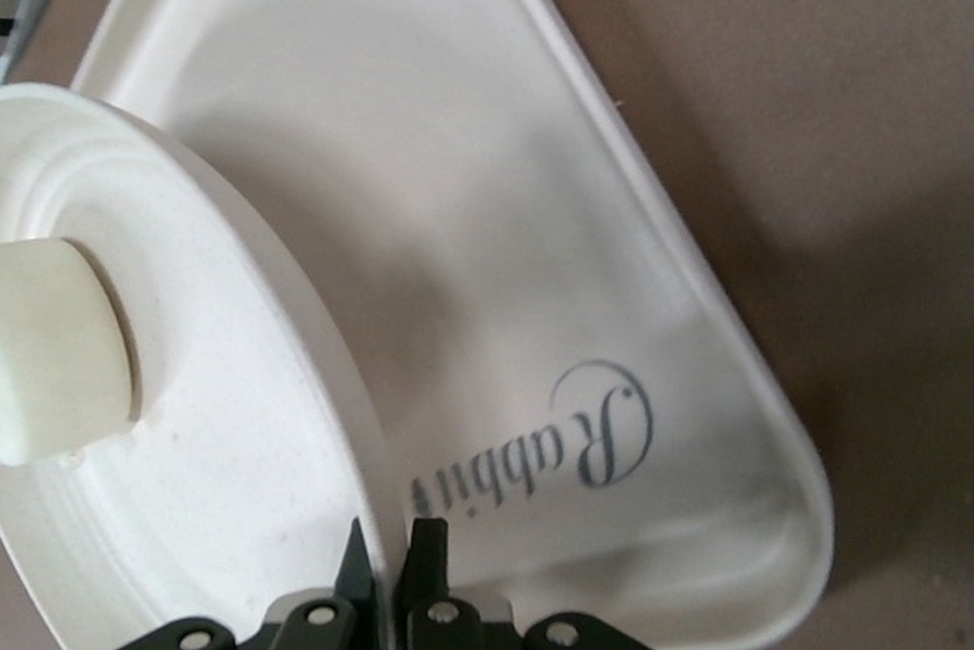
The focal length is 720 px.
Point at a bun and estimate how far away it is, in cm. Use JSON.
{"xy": [32, 347], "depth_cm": 20.6}
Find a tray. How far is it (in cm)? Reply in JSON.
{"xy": [591, 276], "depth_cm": 15.6}
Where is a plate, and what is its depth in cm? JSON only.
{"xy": [221, 460], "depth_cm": 21.4}
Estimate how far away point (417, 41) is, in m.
0.169
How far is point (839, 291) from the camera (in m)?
0.127
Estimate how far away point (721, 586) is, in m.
0.153
